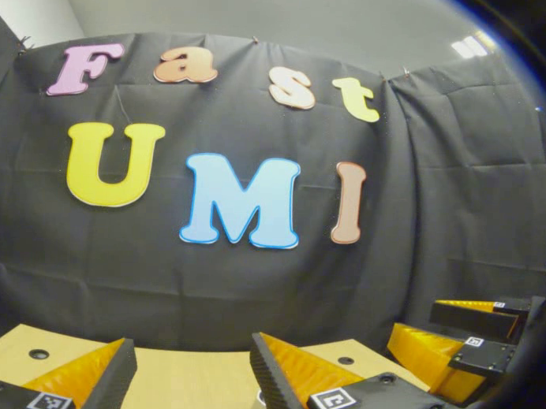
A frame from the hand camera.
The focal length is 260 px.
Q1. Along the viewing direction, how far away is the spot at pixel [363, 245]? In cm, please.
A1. Around 73.3 centimeters

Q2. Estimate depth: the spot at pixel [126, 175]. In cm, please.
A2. Around 52.2 centimeters

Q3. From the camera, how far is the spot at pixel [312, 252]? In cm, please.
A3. Around 65.8 centimeters

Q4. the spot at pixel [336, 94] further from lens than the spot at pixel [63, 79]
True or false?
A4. True

